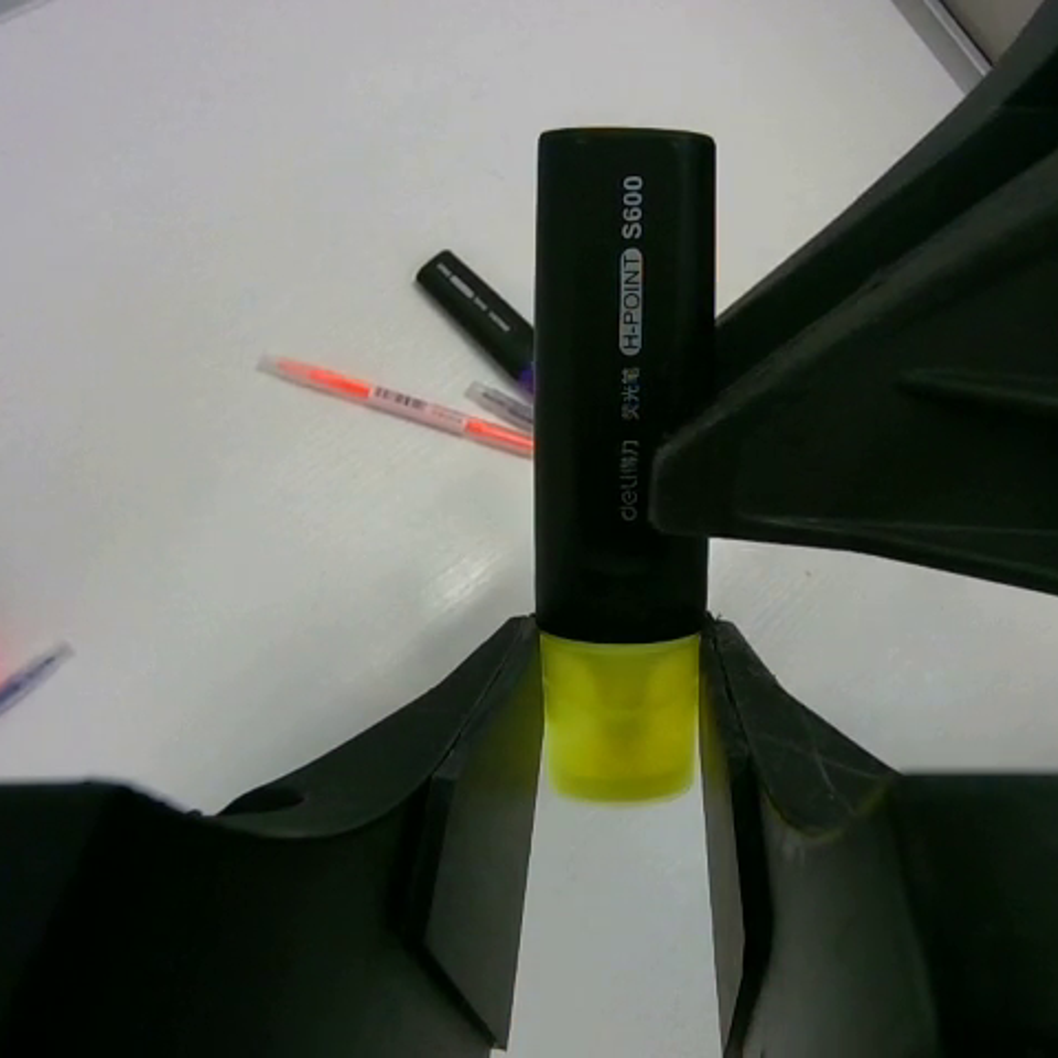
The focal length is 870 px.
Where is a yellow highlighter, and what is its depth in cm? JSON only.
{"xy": [624, 285], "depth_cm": 11.7}
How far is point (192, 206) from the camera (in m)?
0.413
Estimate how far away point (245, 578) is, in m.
0.391
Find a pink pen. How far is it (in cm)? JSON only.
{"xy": [309, 375], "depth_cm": 41.4}
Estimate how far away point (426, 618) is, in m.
0.411
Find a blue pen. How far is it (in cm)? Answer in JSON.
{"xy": [12, 693], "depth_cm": 35.6}
